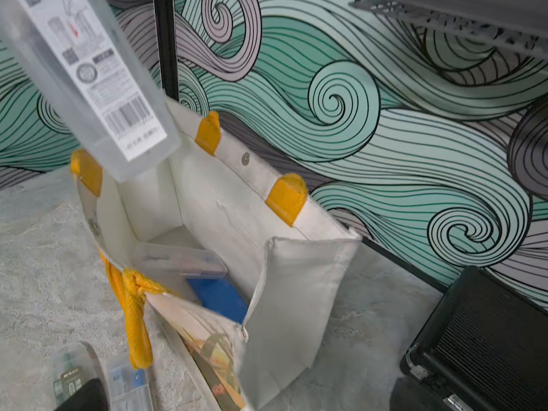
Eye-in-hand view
[request] Quick one: left or right to line the gripper up with the canvas bag at pixel <214, 201>?
Options: right | left
[reply] left
[request] Relative to the canvas bag at pixel <214, 201>, is the barcode label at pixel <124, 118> farther from or closer to the camera?
Options: farther | closer
[reply] closer
[request] To head to the barcode label, should the canvas bag at pixel <214, 201> move down or up in the image?
Options: up | down
[reply] up
[request] To line the gripper up with the barcode label along the image's horizontal axis, should it move left or right?
Options: right | left
[reply] left
